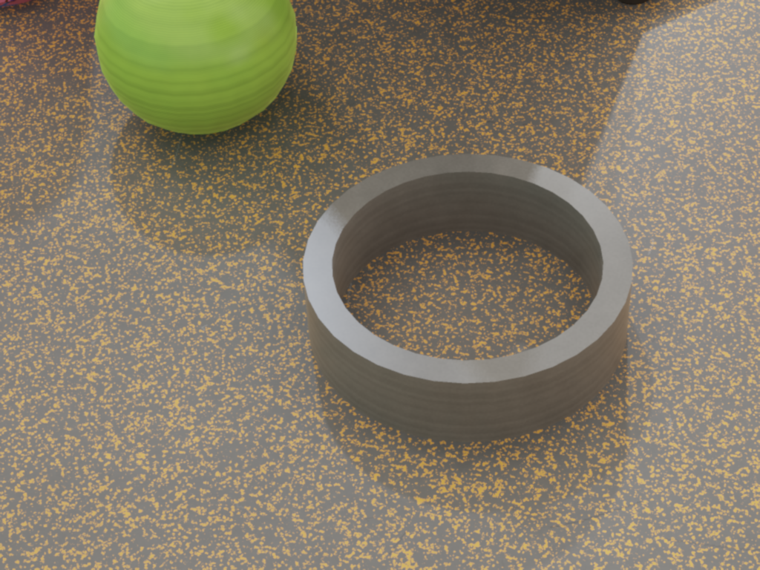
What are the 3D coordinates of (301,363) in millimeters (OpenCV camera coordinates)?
(-22, 22, 485)

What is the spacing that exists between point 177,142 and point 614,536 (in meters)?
0.207

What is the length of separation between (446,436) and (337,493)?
3.4cm

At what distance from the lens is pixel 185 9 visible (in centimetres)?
51.6

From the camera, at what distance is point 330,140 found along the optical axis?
0.554 meters

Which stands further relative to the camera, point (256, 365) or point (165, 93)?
point (165, 93)

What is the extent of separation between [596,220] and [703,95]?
9.9cm

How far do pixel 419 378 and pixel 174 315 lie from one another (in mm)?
90

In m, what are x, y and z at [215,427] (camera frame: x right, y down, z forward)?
(-0.045, 0.039, 0.469)

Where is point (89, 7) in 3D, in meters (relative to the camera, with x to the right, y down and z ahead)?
(-0.105, -0.100, 0.612)

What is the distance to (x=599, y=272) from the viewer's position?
1.591 feet

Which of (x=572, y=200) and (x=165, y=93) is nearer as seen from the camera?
(x=572, y=200)

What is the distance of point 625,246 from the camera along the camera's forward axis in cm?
47.9

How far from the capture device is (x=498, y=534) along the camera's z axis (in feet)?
1.441

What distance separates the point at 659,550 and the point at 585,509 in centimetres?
2.2

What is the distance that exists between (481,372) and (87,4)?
246 mm

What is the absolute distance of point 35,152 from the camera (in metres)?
0.556

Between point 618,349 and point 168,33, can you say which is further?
point 168,33

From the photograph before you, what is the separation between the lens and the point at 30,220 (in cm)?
53.2

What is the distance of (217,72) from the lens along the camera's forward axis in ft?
1.710

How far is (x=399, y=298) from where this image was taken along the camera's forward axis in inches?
19.74
